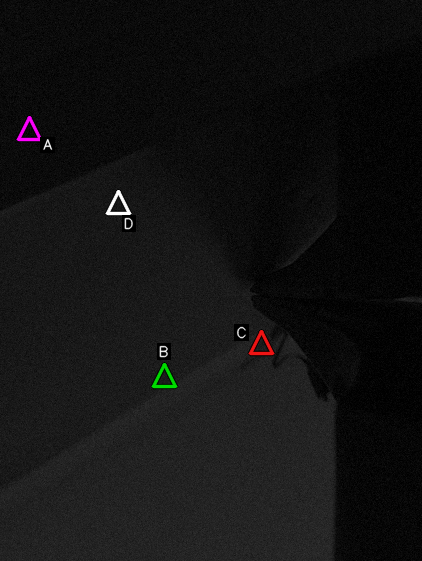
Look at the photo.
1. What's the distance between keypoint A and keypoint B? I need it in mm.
152
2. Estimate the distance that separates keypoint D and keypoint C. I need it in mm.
791
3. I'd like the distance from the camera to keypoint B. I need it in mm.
197
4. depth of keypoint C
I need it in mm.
840
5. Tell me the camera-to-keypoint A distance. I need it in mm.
61
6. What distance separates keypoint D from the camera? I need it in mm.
71
